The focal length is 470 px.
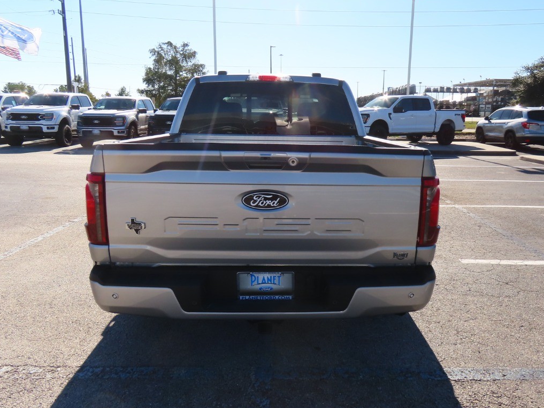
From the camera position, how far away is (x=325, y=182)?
2.65 m

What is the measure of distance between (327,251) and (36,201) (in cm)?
715

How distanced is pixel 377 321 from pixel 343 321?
0.28 meters

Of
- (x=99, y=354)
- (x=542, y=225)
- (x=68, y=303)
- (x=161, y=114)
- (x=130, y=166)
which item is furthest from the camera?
(x=161, y=114)

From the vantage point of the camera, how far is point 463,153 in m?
17.1

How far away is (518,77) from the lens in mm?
46738

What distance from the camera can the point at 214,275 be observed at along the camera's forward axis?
2788mm

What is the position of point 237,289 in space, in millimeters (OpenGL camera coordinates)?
(-205, -507, -2798)

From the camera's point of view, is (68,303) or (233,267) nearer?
(233,267)

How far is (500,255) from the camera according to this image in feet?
17.6

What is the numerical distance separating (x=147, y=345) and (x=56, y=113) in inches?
658

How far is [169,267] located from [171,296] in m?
0.18

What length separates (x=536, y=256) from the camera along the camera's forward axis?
5335 mm

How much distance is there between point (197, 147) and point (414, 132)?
1802 cm

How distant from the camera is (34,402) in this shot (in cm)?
275

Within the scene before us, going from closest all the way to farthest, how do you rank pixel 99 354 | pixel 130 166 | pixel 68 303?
1. pixel 130 166
2. pixel 99 354
3. pixel 68 303

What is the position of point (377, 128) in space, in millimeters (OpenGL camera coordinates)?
(4348, 3122, -18877)

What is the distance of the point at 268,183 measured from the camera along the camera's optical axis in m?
2.64

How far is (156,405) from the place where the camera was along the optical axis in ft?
8.92

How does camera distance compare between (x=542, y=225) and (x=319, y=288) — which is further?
(x=542, y=225)

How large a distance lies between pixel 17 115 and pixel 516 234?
17.4 m

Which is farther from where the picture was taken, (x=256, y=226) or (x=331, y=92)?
(x=331, y=92)

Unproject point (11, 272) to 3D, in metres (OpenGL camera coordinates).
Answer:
(-2.64, -0.69, -4.86)
